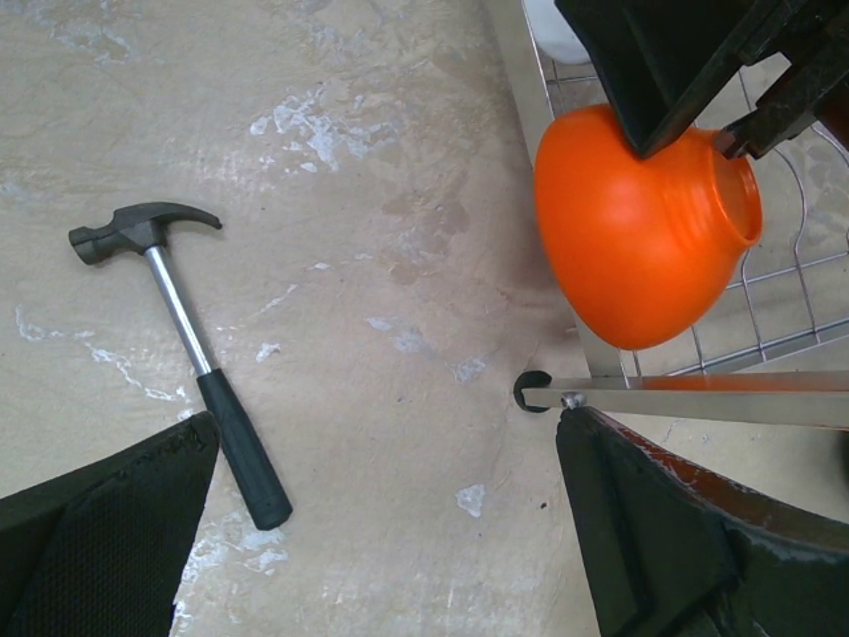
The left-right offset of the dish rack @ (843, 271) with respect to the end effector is 29 cm to the right.
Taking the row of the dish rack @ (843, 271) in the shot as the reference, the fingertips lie below it.
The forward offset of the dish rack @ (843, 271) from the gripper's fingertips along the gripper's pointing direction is 20 cm.
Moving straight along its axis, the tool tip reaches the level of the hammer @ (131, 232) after 13 cm.
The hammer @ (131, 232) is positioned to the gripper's left.
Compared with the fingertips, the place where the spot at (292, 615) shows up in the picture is lower.
